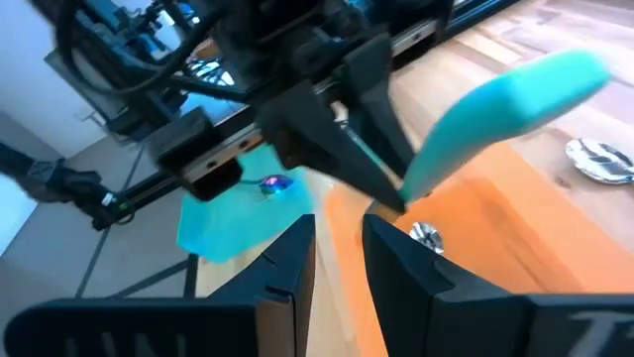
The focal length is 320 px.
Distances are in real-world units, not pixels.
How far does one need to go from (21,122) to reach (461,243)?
14.510ft

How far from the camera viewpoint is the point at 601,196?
0.295m

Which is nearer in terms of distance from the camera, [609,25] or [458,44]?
[609,25]

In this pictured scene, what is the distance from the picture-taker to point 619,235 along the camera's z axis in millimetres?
268

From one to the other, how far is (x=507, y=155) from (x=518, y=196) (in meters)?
0.062

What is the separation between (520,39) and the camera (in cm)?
50.0

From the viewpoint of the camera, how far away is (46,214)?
3.217 meters

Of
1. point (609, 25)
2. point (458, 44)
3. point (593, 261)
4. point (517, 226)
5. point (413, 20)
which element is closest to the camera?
point (413, 20)

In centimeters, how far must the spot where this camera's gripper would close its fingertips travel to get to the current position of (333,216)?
31.9

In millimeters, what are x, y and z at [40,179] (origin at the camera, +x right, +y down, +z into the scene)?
(-493, 6, 568)

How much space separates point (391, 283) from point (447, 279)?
1.9 centimetres

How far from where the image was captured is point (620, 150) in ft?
1.037

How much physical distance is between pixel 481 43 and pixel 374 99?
0.490m

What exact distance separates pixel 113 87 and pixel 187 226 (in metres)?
0.282

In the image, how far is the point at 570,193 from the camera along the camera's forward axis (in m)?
0.309

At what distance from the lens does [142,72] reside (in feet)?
1.740

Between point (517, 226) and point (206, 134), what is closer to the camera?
point (206, 134)

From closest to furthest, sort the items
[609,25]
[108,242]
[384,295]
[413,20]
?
[384,295], [413,20], [609,25], [108,242]

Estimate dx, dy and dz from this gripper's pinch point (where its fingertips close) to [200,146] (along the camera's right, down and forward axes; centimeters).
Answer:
(-6.7, -3.3, 4.8)

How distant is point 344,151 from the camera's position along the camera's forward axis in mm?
151

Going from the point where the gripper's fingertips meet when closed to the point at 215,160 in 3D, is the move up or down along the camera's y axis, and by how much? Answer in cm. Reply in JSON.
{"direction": "up", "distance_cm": 2.7}

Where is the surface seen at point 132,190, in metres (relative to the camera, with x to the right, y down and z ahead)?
(-0.393, 0.030, 0.684)

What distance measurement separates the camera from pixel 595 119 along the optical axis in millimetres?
351

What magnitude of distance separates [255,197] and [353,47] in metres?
0.382

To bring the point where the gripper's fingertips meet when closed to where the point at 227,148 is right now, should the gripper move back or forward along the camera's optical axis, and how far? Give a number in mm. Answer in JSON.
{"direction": "forward", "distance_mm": 57}

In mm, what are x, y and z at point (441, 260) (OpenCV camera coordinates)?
(29, 19, 73)
